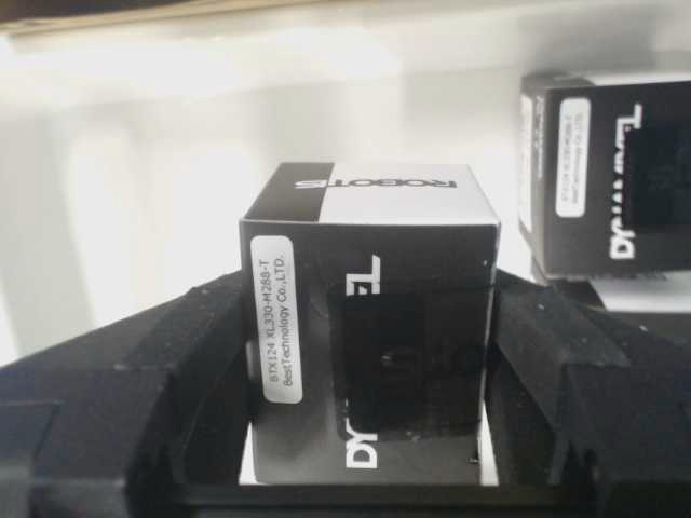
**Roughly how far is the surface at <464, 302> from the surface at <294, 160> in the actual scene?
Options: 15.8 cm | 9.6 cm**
15.8 cm

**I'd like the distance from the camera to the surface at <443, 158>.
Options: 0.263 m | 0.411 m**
0.263 m

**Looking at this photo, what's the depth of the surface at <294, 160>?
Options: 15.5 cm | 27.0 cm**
27.0 cm

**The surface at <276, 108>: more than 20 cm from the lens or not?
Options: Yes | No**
Yes

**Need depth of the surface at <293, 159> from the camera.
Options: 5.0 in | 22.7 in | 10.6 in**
10.6 in

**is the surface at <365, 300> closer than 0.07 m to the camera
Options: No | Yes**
No

